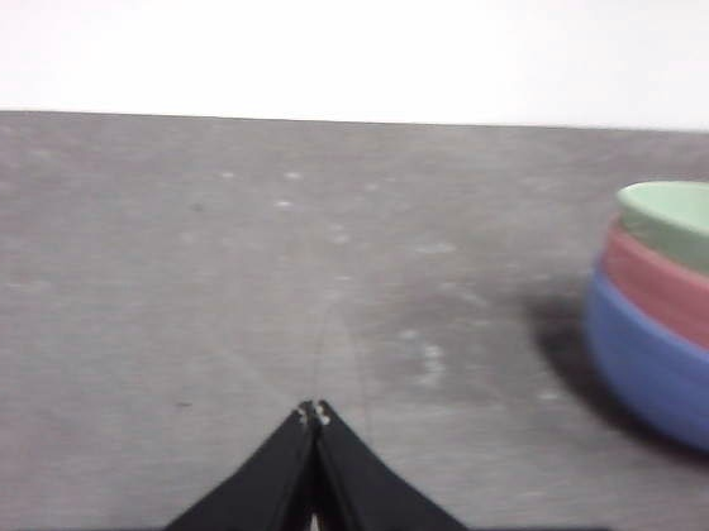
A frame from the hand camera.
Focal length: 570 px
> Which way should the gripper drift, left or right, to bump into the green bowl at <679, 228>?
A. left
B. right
B
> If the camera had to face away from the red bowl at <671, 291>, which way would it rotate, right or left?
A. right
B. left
B
